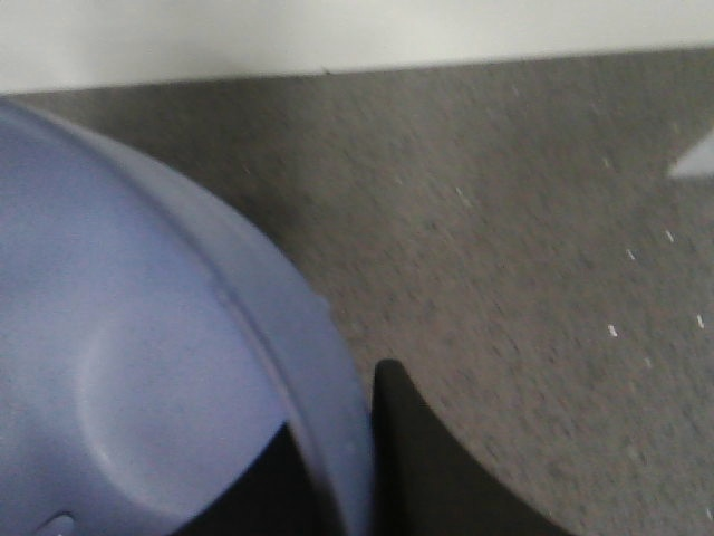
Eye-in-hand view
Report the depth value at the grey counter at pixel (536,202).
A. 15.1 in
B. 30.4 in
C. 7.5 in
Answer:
A
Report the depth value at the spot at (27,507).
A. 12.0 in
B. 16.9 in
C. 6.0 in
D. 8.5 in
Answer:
C
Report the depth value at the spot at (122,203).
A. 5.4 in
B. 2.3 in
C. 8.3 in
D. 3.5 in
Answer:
A
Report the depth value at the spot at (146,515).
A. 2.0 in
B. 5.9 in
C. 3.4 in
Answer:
B
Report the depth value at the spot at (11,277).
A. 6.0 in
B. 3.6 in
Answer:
A
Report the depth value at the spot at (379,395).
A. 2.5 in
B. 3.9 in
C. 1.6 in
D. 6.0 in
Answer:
B
